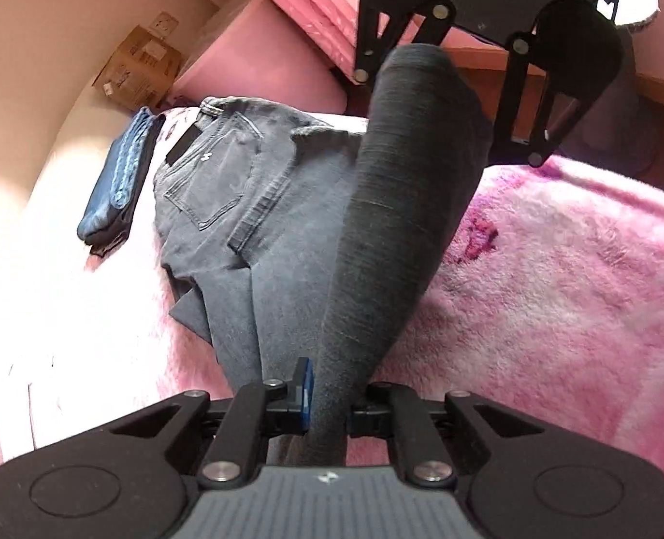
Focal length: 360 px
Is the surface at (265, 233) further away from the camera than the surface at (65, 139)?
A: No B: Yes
A

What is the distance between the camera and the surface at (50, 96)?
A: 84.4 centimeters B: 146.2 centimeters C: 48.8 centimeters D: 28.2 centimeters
A

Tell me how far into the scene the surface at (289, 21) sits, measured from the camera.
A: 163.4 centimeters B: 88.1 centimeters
B

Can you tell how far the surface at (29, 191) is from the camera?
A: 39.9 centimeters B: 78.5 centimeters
B

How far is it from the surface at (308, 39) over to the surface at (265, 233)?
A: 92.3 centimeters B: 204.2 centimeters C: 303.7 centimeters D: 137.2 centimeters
A

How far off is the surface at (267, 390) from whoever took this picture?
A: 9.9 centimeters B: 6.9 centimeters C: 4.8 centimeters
A

